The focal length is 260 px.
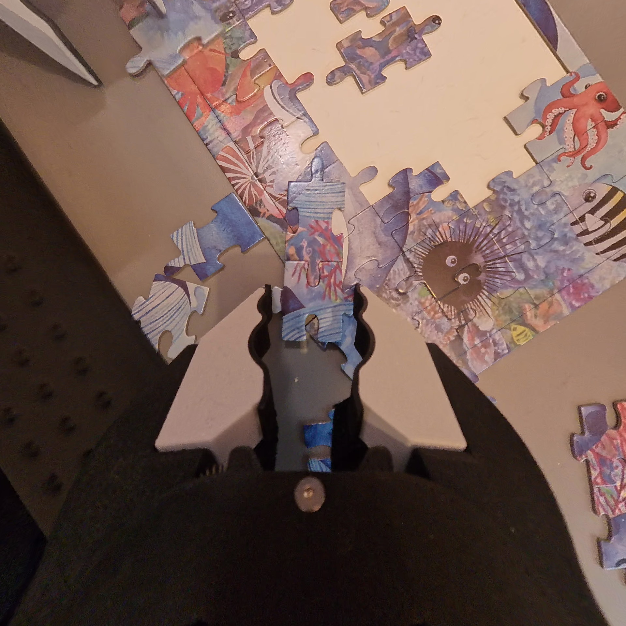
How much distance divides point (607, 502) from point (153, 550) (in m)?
0.235

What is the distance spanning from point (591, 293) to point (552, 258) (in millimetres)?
30

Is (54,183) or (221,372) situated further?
(54,183)

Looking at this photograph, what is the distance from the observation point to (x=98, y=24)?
160mm

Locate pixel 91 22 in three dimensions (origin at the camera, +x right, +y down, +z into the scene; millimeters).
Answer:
(-135, -177, 160)

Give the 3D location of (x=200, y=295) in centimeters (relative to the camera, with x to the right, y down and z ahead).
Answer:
(-6.8, -1.0, 15.8)

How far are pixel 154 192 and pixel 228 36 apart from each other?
105 mm

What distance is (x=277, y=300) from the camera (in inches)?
6.15

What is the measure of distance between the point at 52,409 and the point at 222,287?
0.107 metres

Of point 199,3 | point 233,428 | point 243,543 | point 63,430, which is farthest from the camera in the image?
point 199,3

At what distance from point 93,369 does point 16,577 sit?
0.405ft

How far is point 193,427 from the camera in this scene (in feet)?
0.214

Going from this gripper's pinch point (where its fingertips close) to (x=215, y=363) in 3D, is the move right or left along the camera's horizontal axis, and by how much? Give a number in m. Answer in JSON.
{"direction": "left", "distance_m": 0.032}

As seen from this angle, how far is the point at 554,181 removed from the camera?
0.509 feet

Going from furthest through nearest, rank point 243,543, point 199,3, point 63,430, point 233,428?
point 199,3
point 63,430
point 233,428
point 243,543

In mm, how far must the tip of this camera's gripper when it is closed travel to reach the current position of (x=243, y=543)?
122

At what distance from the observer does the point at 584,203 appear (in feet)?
0.507

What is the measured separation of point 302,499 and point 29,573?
0.211 m

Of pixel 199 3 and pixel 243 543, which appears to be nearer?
pixel 243 543

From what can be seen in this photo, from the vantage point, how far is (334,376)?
0.157m

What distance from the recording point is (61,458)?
137 millimetres

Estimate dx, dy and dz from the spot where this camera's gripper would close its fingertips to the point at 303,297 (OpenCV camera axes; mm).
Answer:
(-6, 6, 2)

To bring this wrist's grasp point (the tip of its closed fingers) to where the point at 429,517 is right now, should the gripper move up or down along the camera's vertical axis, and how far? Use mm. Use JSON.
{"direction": "down", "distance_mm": 51}

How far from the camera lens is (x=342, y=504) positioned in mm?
48

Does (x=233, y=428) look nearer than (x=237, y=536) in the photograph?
No

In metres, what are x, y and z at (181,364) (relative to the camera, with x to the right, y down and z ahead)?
(-0.042, 0.016, 0.083)

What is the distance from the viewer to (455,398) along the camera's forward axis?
7.3 centimetres
